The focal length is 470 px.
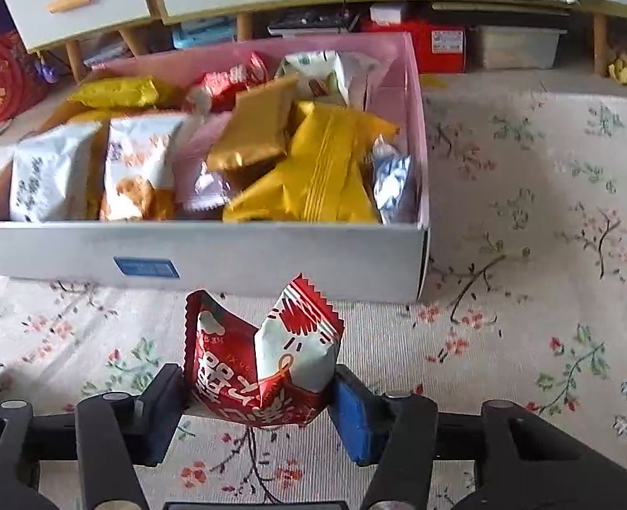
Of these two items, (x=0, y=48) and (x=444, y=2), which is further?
(x=0, y=48)

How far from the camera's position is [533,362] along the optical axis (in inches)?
7.07

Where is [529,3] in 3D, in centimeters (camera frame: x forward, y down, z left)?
(79.6, -51.5, -46.3)

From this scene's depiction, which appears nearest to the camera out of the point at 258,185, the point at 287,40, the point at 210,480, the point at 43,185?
the point at 210,480

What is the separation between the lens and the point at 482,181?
0.256 metres

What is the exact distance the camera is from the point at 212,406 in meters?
0.121

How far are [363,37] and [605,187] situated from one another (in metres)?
0.188

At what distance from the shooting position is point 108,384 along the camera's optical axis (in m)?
0.191

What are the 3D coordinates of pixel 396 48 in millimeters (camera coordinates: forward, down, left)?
(301, -143, -61)

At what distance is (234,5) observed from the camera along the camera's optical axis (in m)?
0.879

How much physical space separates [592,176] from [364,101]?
15.2cm

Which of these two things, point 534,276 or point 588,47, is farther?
point 588,47

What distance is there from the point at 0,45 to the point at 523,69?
1.364 meters

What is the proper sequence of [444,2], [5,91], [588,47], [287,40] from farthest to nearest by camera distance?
[5,91] > [588,47] > [444,2] > [287,40]

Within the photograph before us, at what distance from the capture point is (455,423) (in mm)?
87

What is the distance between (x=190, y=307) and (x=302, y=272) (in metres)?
0.073

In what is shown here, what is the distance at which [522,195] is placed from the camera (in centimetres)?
24.6

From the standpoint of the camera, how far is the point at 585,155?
0.872 feet

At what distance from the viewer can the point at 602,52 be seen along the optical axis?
89.4cm

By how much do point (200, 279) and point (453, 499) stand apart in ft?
0.467

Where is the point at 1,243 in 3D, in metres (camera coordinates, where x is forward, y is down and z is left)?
(0.217, -0.007, 0.171)

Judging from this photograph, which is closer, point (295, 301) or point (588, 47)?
point (295, 301)

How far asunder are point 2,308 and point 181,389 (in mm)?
185
